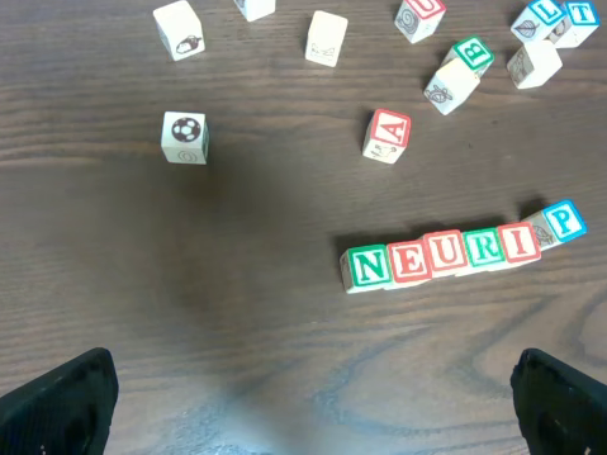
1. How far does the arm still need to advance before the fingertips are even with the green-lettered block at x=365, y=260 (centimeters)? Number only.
18.6
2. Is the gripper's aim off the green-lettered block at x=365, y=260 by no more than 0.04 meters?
No
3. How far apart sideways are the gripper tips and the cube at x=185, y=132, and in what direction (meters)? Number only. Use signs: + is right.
-0.094
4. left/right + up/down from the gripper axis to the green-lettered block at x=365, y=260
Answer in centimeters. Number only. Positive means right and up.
3.9, -7.9
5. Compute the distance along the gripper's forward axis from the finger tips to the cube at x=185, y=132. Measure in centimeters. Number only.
23.7
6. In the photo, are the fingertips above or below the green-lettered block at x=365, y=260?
Below
